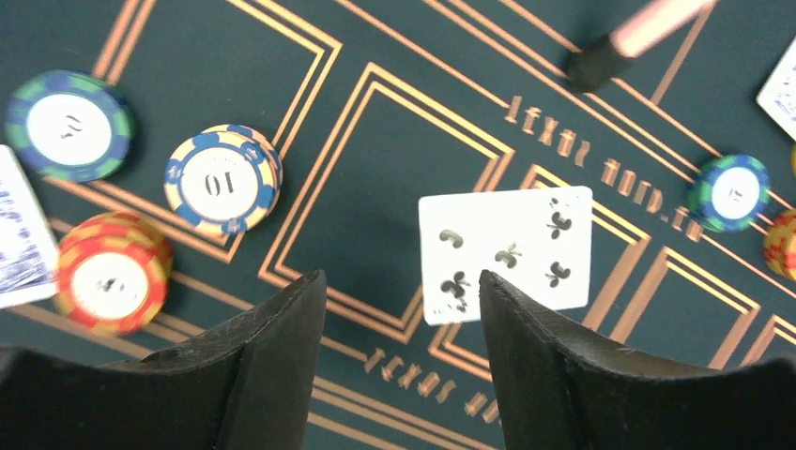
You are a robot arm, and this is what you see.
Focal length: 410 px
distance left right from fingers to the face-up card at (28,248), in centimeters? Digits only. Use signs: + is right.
-15.3
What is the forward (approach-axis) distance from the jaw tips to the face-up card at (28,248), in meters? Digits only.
0.026
